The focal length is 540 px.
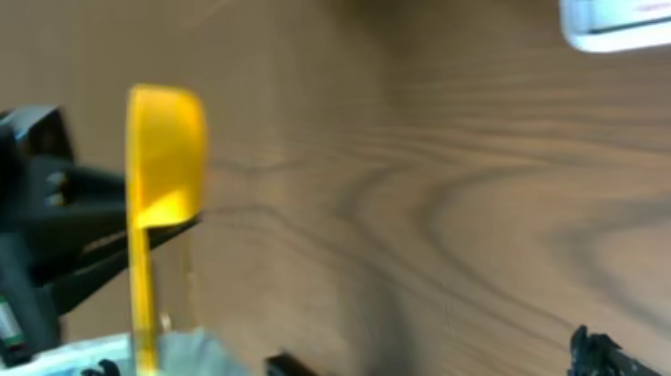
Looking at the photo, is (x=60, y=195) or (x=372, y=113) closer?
(x=60, y=195)

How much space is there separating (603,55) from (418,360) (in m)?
0.220

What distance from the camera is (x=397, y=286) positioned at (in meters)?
0.372

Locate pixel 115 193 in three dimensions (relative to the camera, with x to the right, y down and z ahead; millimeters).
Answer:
(-105, 3, 256)

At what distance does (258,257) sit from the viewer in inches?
23.57

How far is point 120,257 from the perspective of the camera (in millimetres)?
241

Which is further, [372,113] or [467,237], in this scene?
[372,113]

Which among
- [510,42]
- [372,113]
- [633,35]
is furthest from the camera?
[372,113]

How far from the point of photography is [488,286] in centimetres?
29.7

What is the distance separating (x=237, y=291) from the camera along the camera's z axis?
0.673m

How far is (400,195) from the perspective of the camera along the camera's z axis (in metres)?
0.364

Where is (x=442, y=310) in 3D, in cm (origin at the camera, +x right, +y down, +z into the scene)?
(6.6, 7.6, 33.3)

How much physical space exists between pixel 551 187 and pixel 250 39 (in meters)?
0.400

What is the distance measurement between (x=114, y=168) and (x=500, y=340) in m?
0.662

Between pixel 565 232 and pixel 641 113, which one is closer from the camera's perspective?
pixel 641 113

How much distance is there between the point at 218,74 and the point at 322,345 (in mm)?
368

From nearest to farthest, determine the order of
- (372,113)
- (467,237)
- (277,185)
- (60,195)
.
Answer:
(60,195) < (467,237) < (372,113) < (277,185)

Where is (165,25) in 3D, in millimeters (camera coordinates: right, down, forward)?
(-258, -246, 827)

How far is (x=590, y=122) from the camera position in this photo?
0.239m

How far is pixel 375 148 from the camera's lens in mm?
386

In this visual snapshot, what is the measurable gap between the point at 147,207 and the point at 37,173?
0.066 metres

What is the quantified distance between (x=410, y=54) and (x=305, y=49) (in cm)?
14.7

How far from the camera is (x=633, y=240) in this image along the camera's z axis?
22.4 cm
